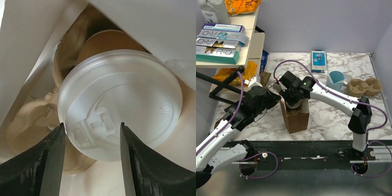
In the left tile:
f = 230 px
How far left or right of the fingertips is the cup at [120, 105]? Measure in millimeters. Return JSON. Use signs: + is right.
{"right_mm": 19}
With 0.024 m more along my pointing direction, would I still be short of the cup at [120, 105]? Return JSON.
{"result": false}
